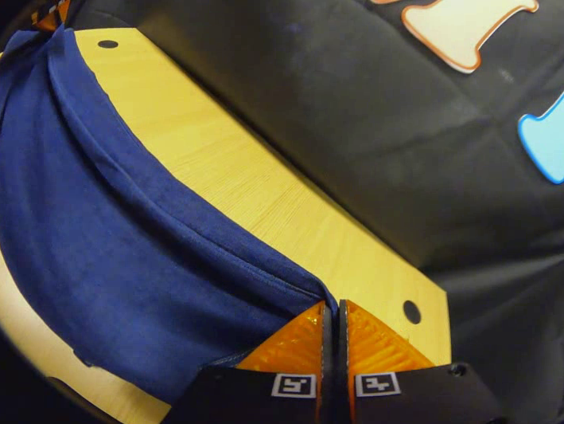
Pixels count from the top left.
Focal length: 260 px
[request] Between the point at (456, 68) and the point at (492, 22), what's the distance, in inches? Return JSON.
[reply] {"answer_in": 4.0}
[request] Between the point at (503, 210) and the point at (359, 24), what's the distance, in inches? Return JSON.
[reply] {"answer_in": 15.2}
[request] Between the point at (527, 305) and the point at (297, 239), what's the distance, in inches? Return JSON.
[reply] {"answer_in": 27.0}
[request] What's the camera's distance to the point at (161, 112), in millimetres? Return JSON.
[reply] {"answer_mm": 320}
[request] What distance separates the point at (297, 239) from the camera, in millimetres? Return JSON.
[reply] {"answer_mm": 334}
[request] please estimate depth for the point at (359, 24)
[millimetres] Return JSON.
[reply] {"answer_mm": 222}
